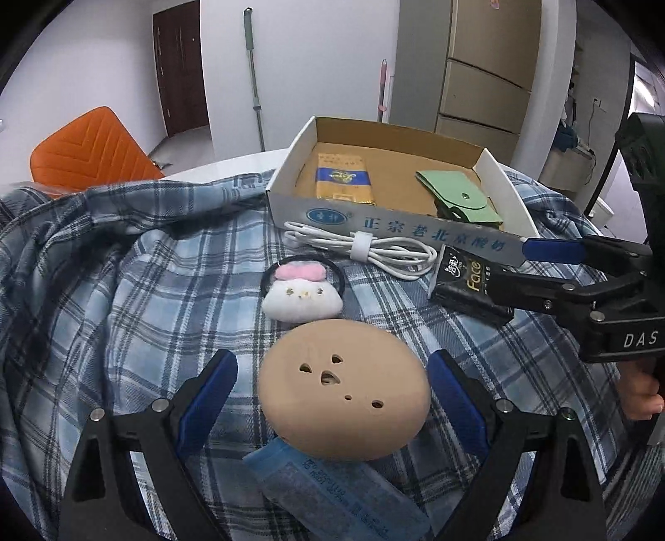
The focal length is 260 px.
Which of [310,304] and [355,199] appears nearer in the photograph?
[310,304]

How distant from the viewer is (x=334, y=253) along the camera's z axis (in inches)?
7.82

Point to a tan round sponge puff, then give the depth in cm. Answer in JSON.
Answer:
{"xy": [344, 387], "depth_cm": 10.5}

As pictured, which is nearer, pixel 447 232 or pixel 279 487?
pixel 279 487

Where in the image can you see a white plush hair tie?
(301, 291)

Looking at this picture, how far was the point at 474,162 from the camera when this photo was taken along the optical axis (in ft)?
0.958

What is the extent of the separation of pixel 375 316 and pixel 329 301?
3.4cm

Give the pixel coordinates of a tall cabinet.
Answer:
(486, 67)

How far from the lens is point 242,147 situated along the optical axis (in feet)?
3.753

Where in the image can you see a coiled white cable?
(366, 248)

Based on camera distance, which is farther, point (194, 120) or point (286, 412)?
point (194, 120)

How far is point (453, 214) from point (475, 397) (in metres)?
0.175

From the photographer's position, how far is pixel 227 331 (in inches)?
5.91

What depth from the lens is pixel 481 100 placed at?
0.716 meters

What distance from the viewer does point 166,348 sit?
13.6 centimetres

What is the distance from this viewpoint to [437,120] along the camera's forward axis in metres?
0.811

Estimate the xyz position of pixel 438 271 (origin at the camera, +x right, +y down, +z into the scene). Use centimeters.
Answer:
(7.2, -0.6, 16.5)

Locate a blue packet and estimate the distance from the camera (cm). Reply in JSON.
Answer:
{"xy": [337, 491], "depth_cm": 7.6}

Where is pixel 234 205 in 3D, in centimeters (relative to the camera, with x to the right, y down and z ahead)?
(-9.3, -7.1, 22.1)

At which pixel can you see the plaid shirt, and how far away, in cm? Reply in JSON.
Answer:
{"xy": [125, 300], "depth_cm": 13.4}

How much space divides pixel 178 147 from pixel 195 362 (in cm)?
346.1

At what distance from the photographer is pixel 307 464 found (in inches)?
3.33
